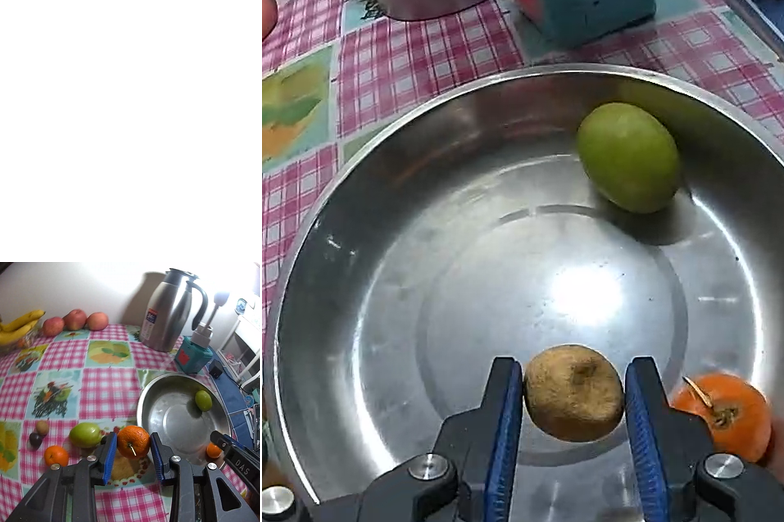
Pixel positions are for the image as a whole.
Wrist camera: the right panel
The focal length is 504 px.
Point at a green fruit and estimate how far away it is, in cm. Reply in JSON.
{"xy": [630, 169], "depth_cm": 19.6}
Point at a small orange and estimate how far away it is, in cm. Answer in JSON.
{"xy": [723, 415], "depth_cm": 14.3}
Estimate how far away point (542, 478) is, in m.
0.173
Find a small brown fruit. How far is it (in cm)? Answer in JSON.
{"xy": [575, 392], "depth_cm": 11.2}
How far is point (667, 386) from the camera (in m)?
0.181
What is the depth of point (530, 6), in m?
0.271
